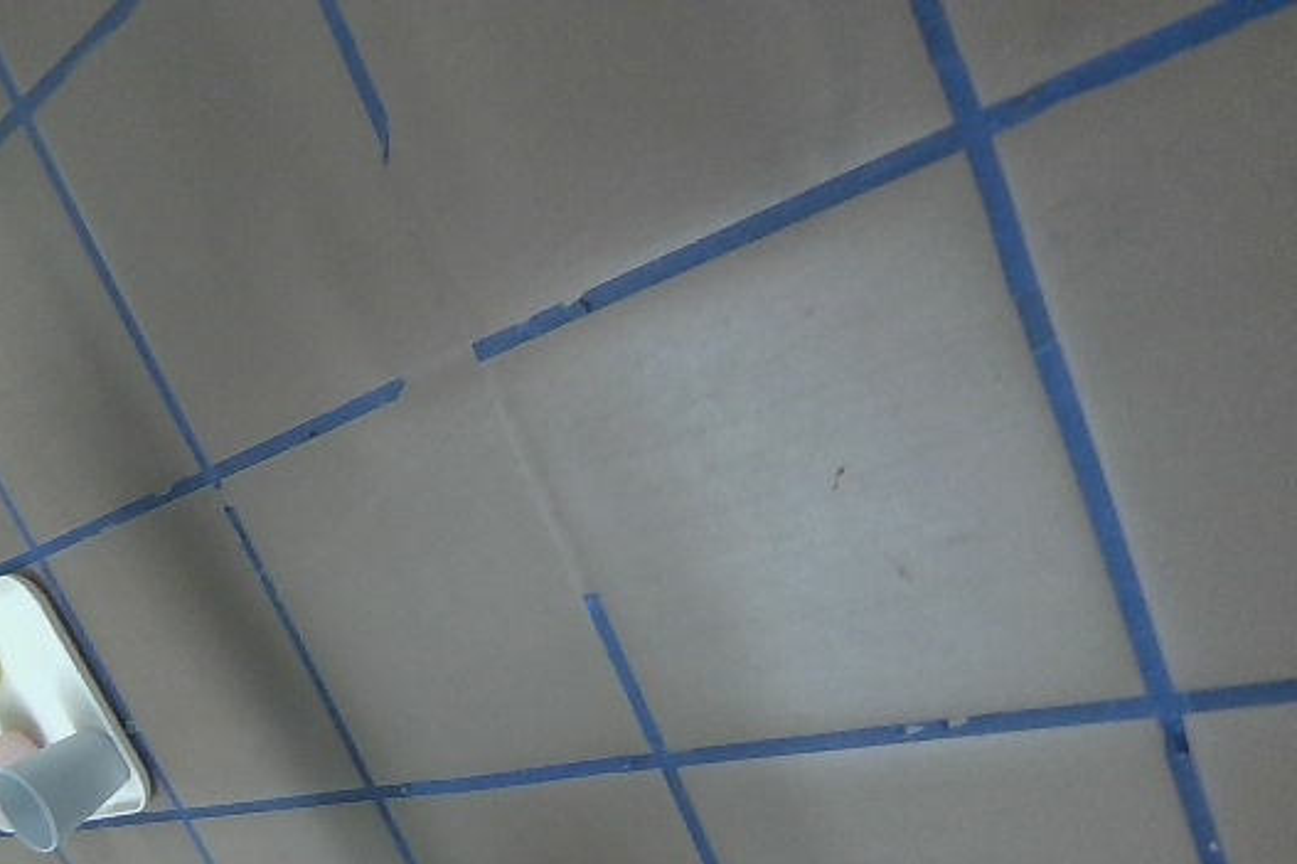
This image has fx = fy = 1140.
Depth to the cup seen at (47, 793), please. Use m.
0.875 m
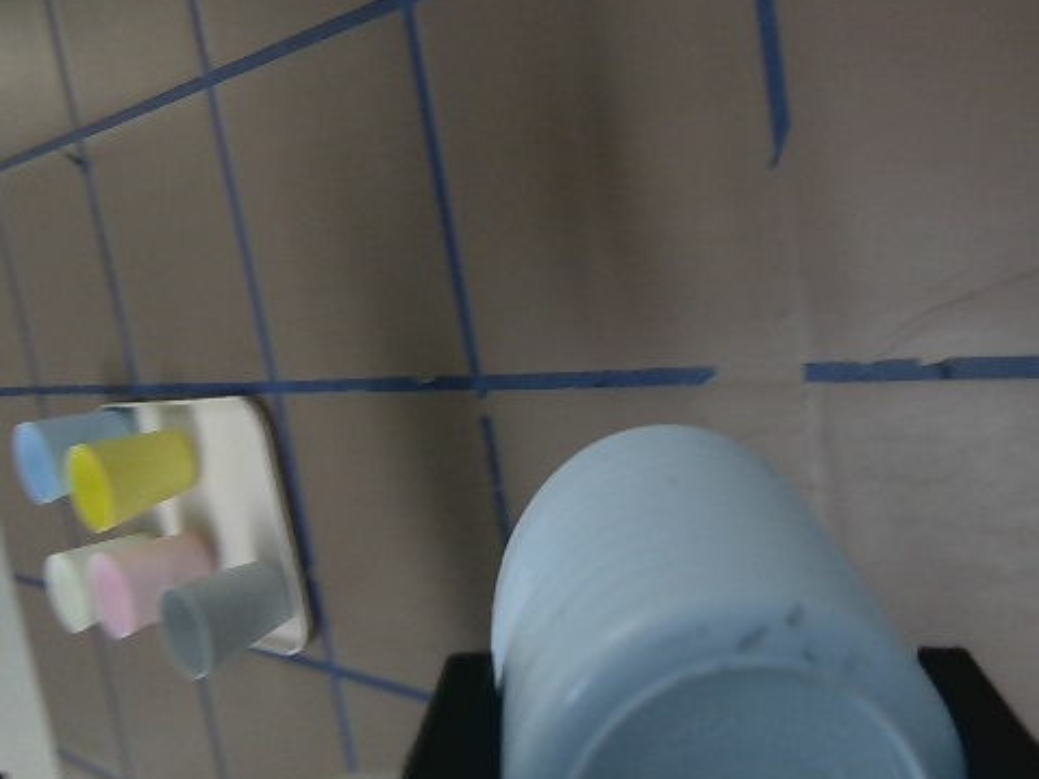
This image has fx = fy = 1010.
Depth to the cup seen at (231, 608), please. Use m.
0.792 m
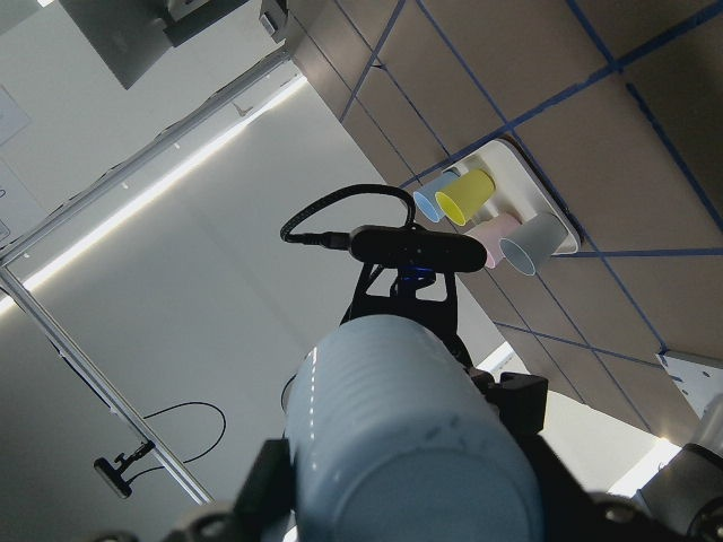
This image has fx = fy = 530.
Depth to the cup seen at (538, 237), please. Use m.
0.802 m
